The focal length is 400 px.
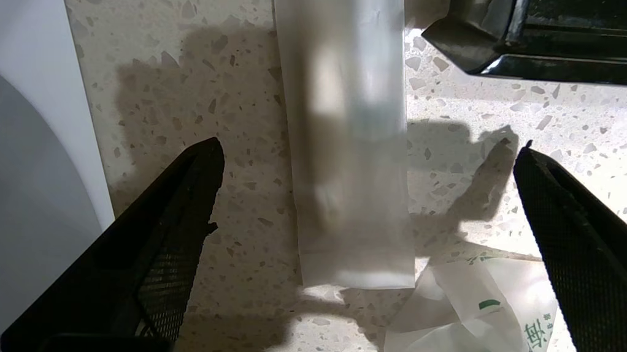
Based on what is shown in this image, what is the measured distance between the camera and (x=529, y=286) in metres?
0.143

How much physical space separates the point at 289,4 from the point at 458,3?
4.6 cm

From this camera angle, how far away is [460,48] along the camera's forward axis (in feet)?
0.255

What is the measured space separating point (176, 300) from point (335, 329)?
0.096 metres

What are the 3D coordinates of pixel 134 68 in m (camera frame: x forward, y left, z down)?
(0.123, 0.054, -0.032)

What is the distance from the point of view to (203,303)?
0.540 feet

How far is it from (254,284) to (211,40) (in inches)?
3.65

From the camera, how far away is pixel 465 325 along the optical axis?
0.131m

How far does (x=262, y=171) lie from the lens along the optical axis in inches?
5.39

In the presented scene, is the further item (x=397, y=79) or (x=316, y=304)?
(x=316, y=304)

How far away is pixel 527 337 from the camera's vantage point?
0.136 meters

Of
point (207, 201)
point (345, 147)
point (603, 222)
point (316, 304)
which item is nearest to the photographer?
point (603, 222)

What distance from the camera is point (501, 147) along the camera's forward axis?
0.428 feet

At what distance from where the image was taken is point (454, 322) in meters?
0.136

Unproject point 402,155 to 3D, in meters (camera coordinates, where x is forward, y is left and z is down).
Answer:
(0.133, -0.030, -0.007)

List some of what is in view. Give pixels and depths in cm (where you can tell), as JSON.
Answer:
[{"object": "long clear-wrapped stick", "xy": [345, 121]}, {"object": "crumpled green-labelled sachet", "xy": [477, 323], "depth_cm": 12.9}]

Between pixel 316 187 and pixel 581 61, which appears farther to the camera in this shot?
pixel 316 187

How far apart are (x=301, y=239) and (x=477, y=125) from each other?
0.241 feet
